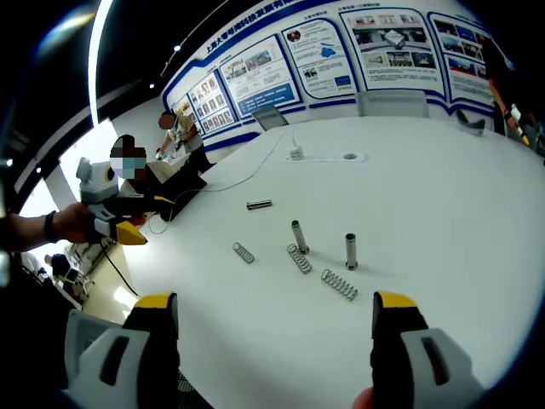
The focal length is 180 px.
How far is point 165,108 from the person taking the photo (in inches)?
134.97

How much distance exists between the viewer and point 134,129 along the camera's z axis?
291.1cm

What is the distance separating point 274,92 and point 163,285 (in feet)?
8.288

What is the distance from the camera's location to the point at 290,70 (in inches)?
68.28

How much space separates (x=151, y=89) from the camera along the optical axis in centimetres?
295.1

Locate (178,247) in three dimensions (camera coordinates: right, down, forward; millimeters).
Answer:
(-241, 90, 388)

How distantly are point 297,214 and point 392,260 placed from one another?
19.3cm

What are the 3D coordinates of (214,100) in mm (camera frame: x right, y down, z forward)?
(-1111, -1987, 2628)

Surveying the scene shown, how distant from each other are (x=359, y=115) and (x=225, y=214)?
3.003 feet

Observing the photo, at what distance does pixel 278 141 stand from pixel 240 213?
0.541 metres

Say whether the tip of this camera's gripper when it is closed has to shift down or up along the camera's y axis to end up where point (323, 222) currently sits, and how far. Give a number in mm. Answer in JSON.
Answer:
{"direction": "up", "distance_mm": 42}

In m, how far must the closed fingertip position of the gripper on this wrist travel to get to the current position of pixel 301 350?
0.094

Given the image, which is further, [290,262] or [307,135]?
[307,135]

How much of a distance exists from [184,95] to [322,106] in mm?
2904

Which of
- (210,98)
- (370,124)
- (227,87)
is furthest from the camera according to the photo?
(210,98)

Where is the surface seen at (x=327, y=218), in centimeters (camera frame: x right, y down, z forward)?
(8.9, 1.3, 30.2)

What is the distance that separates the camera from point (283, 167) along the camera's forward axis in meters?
0.546

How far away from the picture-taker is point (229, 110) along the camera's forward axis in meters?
2.645

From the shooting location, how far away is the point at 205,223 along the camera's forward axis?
0.433 meters

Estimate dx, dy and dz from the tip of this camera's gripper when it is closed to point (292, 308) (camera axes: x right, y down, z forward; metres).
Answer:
(0.016, 0.057, 0.071)

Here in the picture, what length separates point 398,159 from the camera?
0.371m

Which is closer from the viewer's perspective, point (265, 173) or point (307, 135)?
point (265, 173)

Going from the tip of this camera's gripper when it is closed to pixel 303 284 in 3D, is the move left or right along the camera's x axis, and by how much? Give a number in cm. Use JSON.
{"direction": "right", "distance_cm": 3.2}

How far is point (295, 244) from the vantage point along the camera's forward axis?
280 mm

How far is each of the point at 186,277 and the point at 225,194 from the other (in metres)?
0.296

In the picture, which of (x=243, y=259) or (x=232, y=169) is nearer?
(x=243, y=259)

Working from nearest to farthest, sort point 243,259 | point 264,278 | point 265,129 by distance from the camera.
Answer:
1. point 264,278
2. point 243,259
3. point 265,129
